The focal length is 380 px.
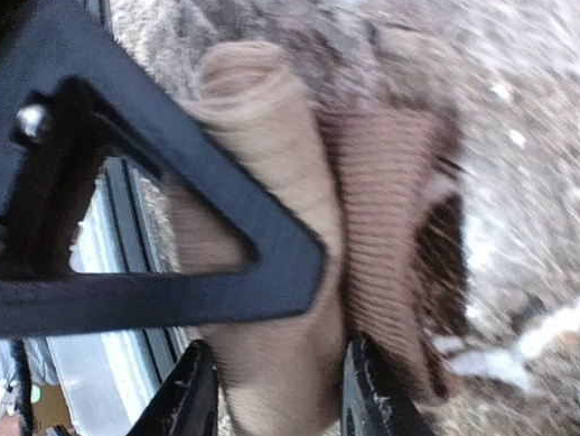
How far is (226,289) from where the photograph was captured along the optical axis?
0.067m

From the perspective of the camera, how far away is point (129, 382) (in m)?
0.220

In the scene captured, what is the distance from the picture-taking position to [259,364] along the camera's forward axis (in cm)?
7.7

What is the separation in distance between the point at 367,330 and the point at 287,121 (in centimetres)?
5.0

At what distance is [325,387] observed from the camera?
87 mm

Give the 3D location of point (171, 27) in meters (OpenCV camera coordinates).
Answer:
(-0.048, -0.078, 0.139)

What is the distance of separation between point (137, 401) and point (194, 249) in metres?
0.202

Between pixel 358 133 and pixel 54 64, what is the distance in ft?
0.202

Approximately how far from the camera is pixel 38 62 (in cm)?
5.0

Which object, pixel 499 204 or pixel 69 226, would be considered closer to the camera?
pixel 499 204

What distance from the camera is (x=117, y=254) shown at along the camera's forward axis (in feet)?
0.668

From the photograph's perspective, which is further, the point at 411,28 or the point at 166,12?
the point at 166,12

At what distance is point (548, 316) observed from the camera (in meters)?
0.060

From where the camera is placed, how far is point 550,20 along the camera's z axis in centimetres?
5.2

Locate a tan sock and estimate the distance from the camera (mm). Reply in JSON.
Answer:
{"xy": [267, 149], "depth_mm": 71}

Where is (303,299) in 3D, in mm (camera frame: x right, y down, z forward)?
(3, 16, 74)

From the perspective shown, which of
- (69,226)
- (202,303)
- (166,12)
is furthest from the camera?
(166,12)
